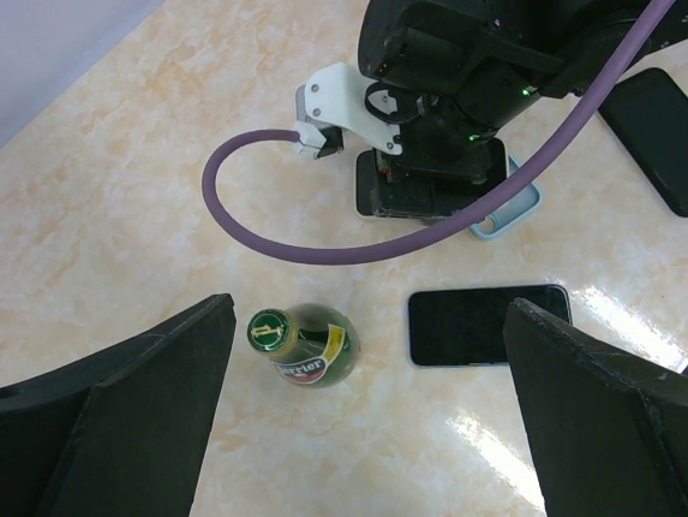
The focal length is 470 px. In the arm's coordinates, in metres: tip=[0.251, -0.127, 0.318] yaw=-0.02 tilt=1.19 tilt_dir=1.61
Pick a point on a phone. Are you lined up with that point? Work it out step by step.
Phone: at (366, 186)
Spot straight below the gripper: (414, 373)
Gap right in the image ≈ -0.028 m
Gap up in the image ≈ 0.135 m
Image right, in the arm's axes = (cos(yaw), sin(yaw)) = (cos(-0.02), sin(-0.02)) = (1.000, -0.020)
Image up, in the arm's axes = (-sin(yaw), cos(yaw)) = (0.020, 1.000)
Move = gap right × image right + gap up × image up = -0.028 × (1.000, -0.020) + 0.135 × (0.020, 1.000) = (-0.025, 0.136) m
Goal = tip + move = (0.251, -0.127) + (-0.025, 0.136) = (0.226, 0.009) m
Length of the move = √((-0.025)² + 0.136²) = 0.138 m
Lined up (within 0.02 m)? 0.138 ≥ 0.02, so no
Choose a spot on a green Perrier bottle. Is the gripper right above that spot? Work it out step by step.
Green Perrier bottle: at (306, 346)
Spot straight below the gripper: (414, 373)
Gap right in the image ≈ -0.061 m
Gap up in the image ≈ 0.008 m
Image right, in the arm's axes = (cos(yaw), sin(yaw)) = (cos(-0.02), sin(-0.02)) = (1.000, -0.020)
Image up, in the arm's axes = (-sin(yaw), cos(yaw)) = (0.020, 1.000)
Move = gap right × image right + gap up × image up = -0.061 × (1.000, -0.020) + 0.008 × (0.020, 1.000) = (-0.061, 0.009) m
Goal = tip + move = (0.251, -0.127) + (-0.061, 0.009) = (0.190, -0.118) m
Length of the move = √((-0.061)² + 0.009²) = 0.062 m
Lined up (within 0.02 m)? 0.062 ≥ 0.02, so no
